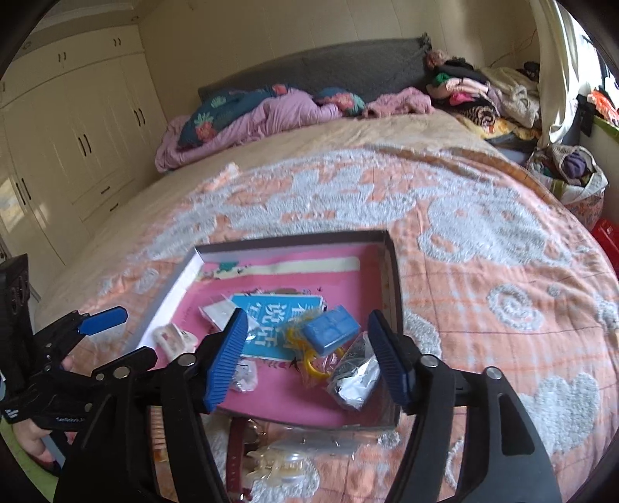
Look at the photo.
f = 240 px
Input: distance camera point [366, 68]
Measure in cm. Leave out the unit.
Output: 138.1
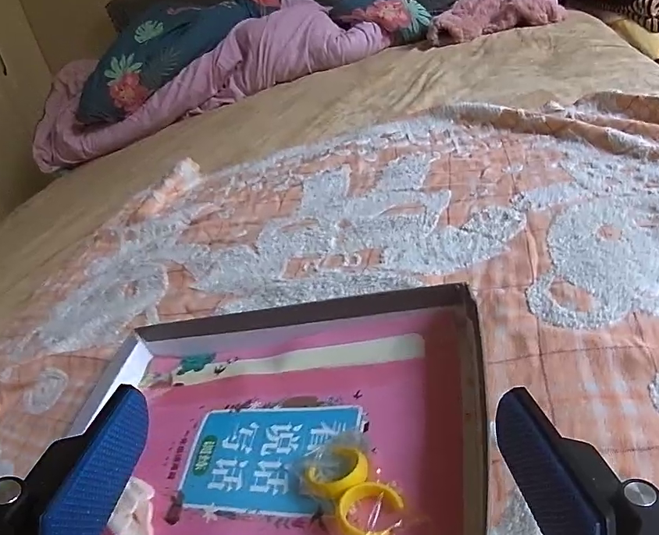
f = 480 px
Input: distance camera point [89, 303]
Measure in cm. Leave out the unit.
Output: 58.3
